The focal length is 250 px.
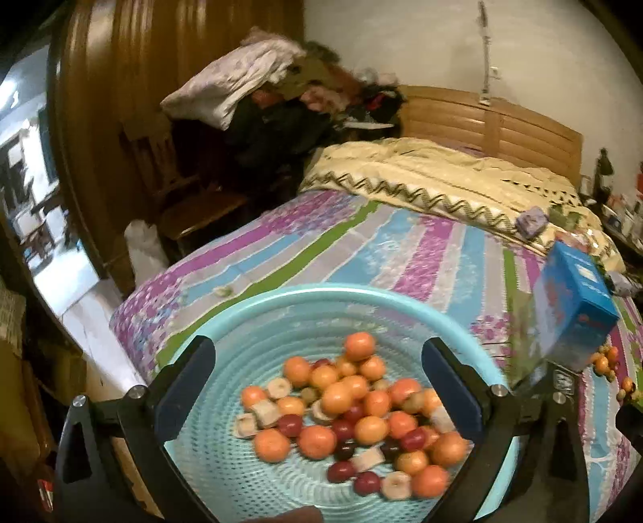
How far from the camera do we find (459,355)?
0.240m

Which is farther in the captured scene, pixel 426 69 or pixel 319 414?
pixel 426 69

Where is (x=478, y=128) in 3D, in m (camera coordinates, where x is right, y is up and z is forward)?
(1.062, 0.935, 1.211)

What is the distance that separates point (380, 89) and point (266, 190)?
106.9 cm

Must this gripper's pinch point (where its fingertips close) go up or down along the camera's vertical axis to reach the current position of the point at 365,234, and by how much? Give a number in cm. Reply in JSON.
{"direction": "up", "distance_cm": 12.0}

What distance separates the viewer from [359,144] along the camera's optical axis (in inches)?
43.66

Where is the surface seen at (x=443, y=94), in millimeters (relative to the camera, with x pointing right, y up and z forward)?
(848, 1201, 1242)

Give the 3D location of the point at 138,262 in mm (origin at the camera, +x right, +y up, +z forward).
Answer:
(-936, 32, 1023)

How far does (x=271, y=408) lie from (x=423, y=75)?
78.37 inches

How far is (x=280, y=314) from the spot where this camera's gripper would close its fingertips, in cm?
18.5

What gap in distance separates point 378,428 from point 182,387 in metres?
0.231

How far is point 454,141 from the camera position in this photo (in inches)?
53.10

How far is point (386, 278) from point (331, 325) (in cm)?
20.6

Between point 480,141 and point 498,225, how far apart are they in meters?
1.076

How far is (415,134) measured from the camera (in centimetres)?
148.3

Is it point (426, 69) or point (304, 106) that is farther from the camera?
point (426, 69)

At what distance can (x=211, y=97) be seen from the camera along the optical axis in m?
0.782

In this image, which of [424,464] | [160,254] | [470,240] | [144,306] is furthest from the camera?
[160,254]

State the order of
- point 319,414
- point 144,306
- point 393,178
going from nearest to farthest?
point 319,414 → point 144,306 → point 393,178

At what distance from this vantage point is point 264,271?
1.658 feet

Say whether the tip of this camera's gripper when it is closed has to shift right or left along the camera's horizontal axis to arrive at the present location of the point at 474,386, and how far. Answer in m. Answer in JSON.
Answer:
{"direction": "right", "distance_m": 0.054}

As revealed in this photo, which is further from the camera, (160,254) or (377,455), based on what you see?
(160,254)

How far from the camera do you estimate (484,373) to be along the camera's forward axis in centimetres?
20.4

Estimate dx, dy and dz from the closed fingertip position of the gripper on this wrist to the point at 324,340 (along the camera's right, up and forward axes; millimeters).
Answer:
(6, -63, 199)

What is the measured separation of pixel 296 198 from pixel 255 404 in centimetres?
77.5

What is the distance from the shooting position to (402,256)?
54.9 cm

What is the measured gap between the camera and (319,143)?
4.080 ft
